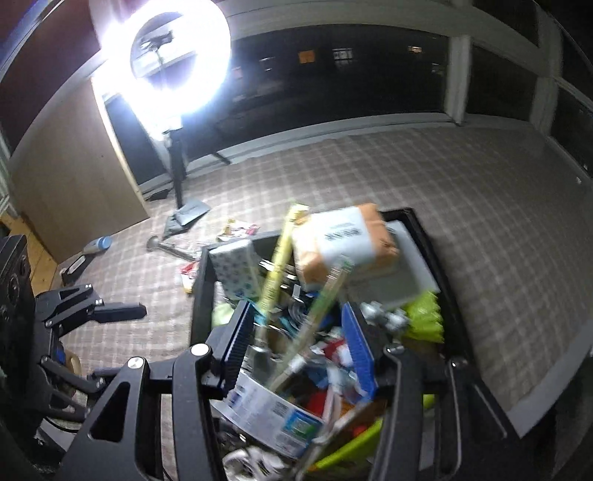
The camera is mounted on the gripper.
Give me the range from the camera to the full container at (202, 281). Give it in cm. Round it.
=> I'd say 29 centimetres.
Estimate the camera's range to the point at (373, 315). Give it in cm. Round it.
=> The camera is 20 centimetres from the point at (373, 315).
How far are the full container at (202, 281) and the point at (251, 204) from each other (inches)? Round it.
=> Close to 8 inches.
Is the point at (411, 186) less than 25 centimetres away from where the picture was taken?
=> no
